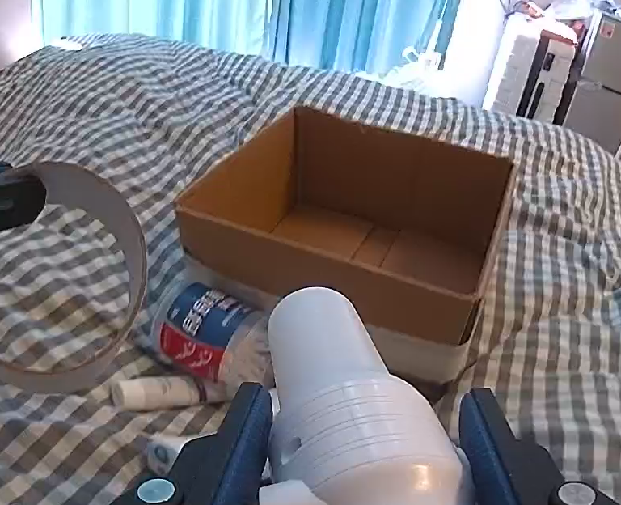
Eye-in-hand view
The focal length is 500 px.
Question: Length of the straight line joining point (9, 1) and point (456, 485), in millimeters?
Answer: Estimated: 1135 millimeters.

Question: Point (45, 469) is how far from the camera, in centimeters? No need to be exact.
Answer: 23 centimeters.

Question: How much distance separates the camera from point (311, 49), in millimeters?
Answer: Roughly 2458 millimeters from the viewpoint.

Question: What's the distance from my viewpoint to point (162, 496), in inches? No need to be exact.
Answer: I'd say 3 inches.

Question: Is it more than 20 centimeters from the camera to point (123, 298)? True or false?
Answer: True.

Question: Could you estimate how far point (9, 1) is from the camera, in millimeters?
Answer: Somewhere near 806 millimeters.

